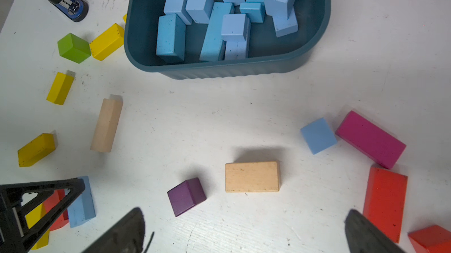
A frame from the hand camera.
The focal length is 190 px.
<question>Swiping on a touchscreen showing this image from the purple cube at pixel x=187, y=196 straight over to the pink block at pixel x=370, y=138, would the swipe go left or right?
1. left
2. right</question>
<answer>2</answer>
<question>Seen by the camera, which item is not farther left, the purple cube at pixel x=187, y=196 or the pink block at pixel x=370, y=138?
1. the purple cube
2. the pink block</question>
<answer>2</answer>
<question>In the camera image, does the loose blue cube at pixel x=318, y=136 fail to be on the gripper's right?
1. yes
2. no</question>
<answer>2</answer>
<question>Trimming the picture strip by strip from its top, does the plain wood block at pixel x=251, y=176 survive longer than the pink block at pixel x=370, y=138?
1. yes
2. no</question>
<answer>1</answer>
